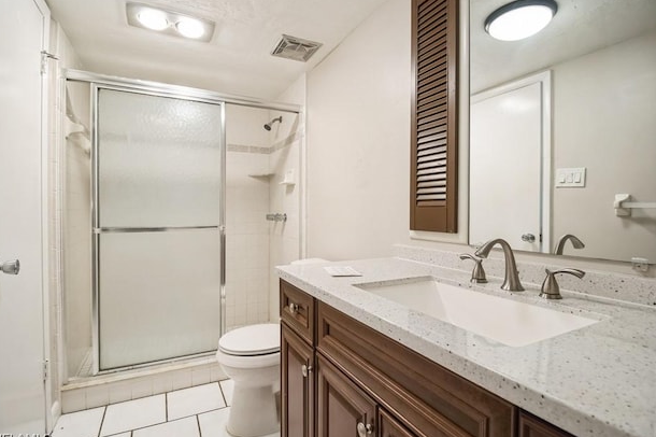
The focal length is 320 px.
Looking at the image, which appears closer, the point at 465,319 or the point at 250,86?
the point at 465,319

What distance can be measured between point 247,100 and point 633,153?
2.21m

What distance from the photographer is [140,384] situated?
6.61 feet

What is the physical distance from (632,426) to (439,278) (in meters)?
0.84

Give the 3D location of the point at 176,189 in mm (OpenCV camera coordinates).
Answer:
(-1048, -196, 2202)

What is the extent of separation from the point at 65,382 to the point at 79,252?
0.79m

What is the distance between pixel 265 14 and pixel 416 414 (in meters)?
2.01

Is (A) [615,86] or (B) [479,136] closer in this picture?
(A) [615,86]

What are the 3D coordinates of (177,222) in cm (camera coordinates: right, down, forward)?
(-104, 3, 220)

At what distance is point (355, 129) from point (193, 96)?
3.83ft

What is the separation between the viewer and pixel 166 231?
2.17m

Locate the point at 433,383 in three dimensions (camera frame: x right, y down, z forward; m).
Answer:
(0.21, 0.32, 0.62)

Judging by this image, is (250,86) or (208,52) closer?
(208,52)

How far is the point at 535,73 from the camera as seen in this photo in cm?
107

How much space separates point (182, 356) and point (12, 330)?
1.16m

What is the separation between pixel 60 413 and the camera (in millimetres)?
1812

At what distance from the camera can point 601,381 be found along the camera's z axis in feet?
1.51

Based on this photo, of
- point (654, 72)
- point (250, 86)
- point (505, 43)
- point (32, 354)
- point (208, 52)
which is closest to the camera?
point (654, 72)

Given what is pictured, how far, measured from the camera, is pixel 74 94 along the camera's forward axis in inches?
81.7

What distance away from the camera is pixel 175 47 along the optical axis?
2.19m

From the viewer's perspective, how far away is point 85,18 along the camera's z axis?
1834 millimetres

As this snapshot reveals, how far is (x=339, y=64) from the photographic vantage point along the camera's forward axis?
2134 mm

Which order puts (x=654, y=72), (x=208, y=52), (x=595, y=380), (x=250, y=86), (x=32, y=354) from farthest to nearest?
(x=250, y=86), (x=208, y=52), (x=32, y=354), (x=654, y=72), (x=595, y=380)
